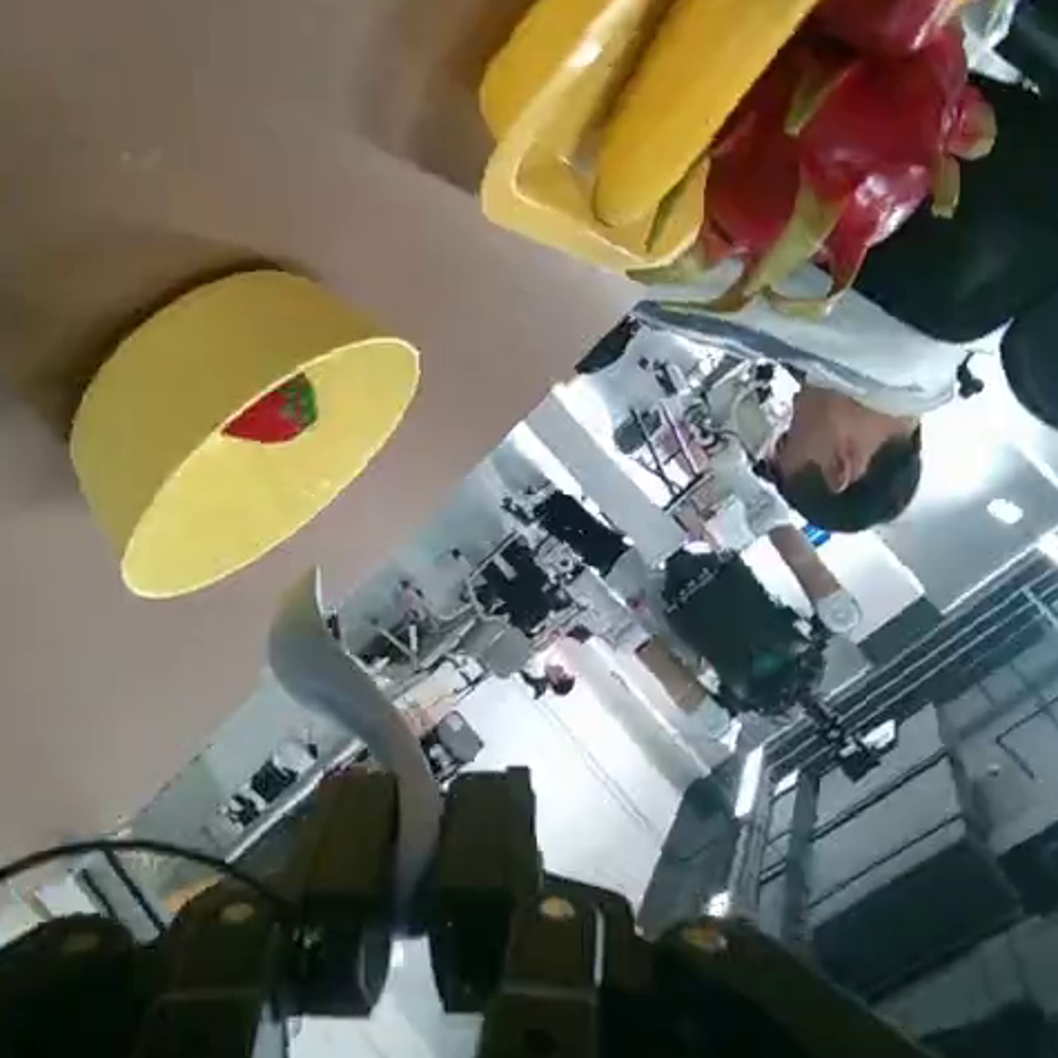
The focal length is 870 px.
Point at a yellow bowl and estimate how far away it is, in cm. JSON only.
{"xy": [190, 497], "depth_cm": 30.4}
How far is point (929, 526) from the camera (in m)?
6.331
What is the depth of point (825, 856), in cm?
582.6
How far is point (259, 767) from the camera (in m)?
2.691
